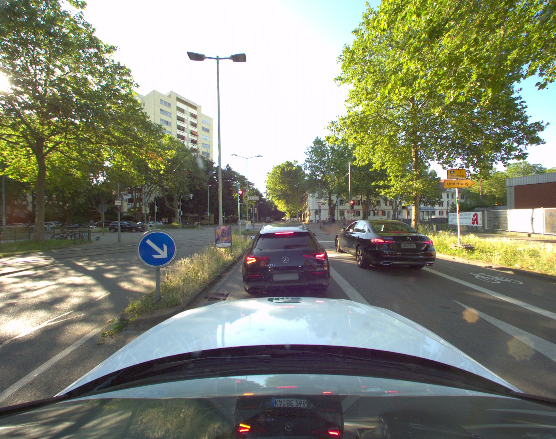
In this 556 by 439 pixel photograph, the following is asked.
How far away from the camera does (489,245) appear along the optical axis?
8881 mm

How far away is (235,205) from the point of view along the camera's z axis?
6202cm

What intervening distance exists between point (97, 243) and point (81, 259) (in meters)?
8.13

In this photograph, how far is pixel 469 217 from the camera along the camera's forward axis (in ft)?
63.8

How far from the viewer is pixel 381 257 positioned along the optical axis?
17.5 feet

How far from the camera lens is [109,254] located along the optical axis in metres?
10.3

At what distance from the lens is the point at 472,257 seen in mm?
7230

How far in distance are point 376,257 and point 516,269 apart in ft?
13.1

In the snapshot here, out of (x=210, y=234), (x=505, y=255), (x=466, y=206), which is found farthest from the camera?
(x=466, y=206)

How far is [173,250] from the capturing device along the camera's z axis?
3.71m

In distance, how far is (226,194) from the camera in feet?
205

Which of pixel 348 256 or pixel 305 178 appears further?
pixel 305 178

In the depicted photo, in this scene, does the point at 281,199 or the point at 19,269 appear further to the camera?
the point at 281,199

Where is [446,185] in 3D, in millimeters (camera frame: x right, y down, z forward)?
(6898, -1360, 8740)

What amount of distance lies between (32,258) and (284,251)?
12.7m

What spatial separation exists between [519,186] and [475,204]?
4509mm

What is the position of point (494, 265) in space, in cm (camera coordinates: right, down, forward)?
(646, 143, 633)

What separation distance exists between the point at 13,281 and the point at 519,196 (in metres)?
33.6

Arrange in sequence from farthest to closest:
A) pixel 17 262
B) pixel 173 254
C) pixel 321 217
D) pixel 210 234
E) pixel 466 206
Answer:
1. pixel 321 217
2. pixel 466 206
3. pixel 210 234
4. pixel 17 262
5. pixel 173 254

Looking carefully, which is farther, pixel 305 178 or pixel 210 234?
pixel 305 178

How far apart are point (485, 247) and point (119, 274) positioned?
13.7 m

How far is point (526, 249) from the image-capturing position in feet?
25.2

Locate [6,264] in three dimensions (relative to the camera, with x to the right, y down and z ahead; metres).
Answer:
(-11.04, 1.82, 8.33)
